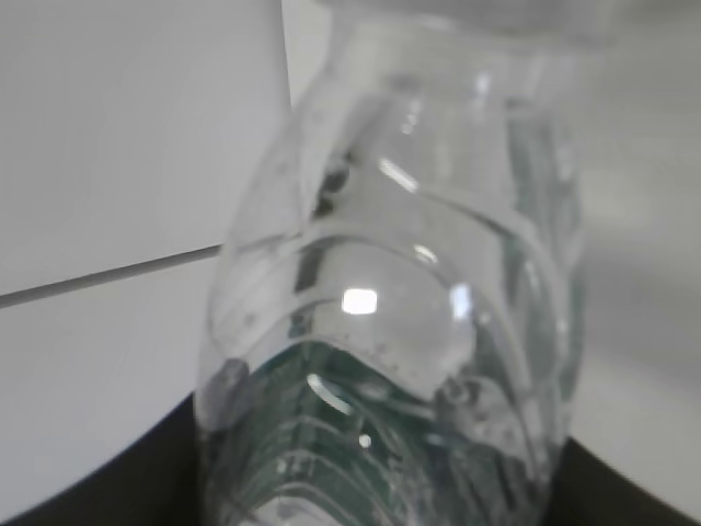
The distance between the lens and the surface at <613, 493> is 7.4 centimetres.
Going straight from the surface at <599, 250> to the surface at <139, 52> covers 29.4 centimetres.
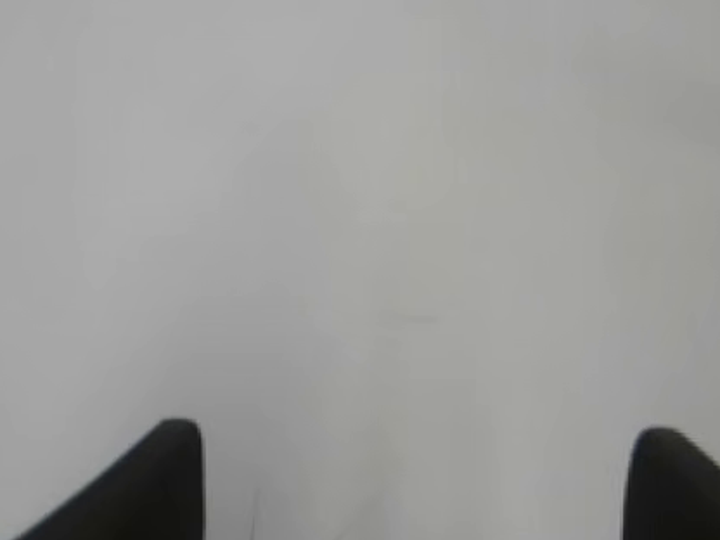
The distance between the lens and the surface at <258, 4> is 54.2 centimetres.
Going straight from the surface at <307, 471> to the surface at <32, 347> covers 13.6 centimetres.
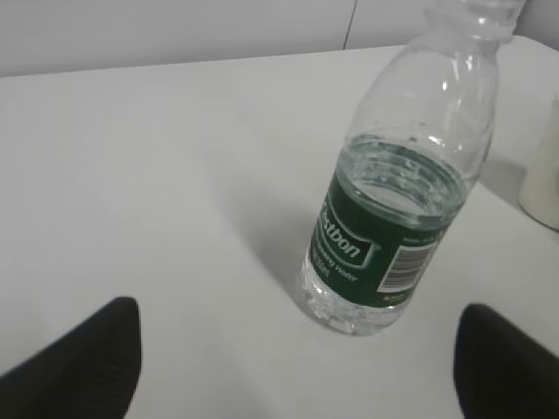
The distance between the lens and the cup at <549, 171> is 33.6 centimetres.
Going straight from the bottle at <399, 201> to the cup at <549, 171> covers 19.6 centimetres.
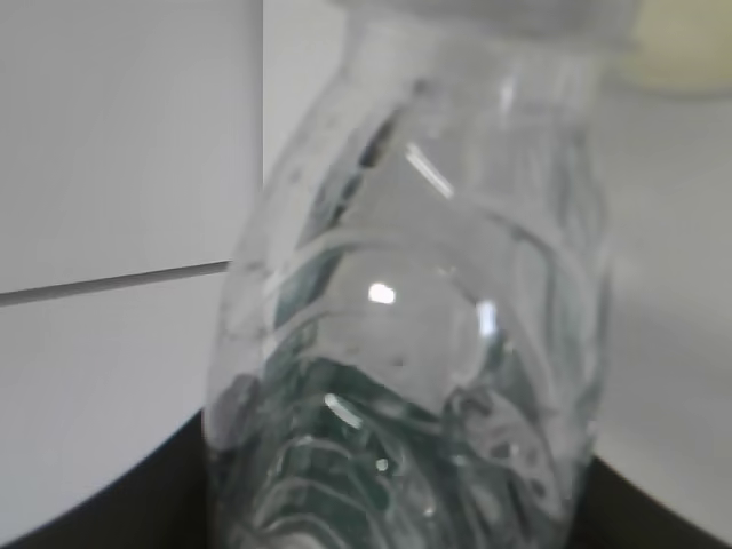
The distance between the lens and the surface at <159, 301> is 38.5 centimetres.
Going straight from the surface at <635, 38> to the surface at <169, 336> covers 33.1 centimetres.
